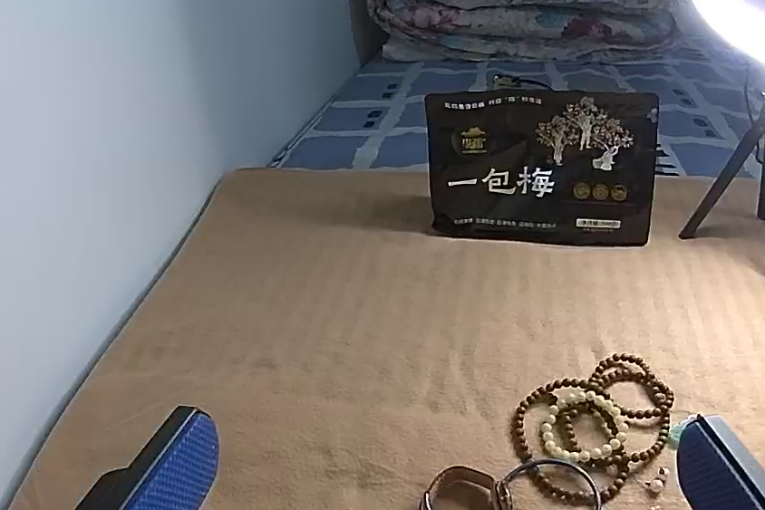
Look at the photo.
Query: Quick check: is the black snack bag seen at (532, 166) more than 8 in wide?
Options: No | Yes
Result: No
Query: which way must the black snack bag seen at (532, 166) travel sideways to end up centred in the photo?
Options: right | left
Result: left
